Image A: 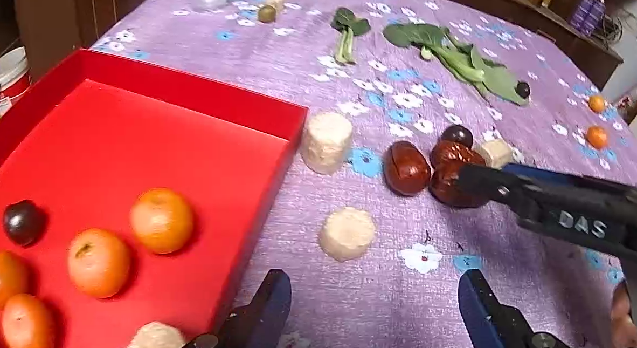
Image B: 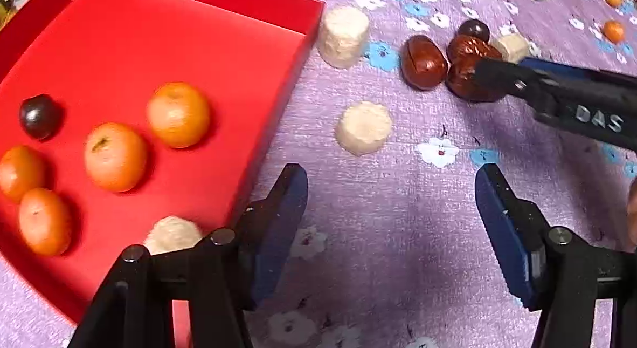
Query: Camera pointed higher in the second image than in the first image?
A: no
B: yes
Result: A
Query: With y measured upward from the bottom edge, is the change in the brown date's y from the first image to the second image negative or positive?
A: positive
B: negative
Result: A
